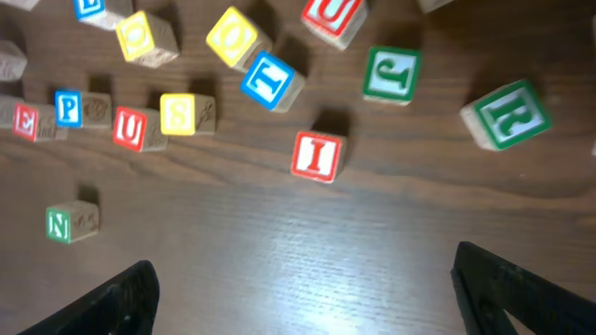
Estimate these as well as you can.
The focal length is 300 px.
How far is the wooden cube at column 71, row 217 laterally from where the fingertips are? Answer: Maybe 206 millimetres to the left.
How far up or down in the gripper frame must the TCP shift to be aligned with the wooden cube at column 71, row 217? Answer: The gripper should go 85 millimetres down.
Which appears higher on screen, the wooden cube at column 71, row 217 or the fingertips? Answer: In the image, the wooden cube at column 71, row 217 appears higher than the fingertips.
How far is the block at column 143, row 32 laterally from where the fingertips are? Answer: Maybe 116 millimetres to the left.
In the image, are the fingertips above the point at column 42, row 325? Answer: Yes.
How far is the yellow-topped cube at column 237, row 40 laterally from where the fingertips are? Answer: Maybe 41 millimetres to the left.
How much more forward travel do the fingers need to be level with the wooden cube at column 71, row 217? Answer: Roughly 157 millimetres.
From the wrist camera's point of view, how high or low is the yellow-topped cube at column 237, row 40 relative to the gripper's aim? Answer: Moving 64 millimetres up aligns it.
